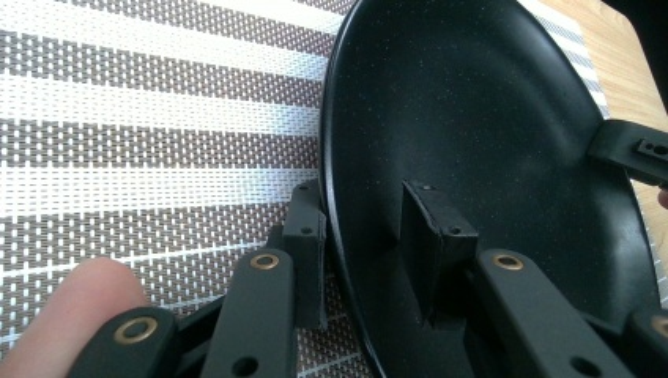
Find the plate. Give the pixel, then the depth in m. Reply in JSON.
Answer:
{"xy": [487, 142], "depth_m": 0.166}

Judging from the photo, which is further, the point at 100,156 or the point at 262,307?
the point at 100,156

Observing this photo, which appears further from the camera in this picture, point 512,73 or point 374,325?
point 512,73

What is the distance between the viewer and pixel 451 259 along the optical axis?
73mm

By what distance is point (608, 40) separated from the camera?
347mm

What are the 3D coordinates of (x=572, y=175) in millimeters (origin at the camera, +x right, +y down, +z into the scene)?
(134, -7, 189)

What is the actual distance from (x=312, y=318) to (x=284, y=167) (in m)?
0.05

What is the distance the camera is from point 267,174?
0.11 metres

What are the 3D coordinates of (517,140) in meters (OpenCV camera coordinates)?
(0.097, -0.025, 0.177)

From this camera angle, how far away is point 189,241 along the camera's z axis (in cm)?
9.0

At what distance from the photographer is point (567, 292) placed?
16.4 cm

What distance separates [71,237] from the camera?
3.03 inches

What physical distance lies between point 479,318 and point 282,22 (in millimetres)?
116

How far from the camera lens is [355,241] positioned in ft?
0.29

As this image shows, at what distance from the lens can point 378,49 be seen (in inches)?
4.41

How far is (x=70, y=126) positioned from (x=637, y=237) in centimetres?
25.1

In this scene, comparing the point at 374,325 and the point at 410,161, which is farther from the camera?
the point at 410,161
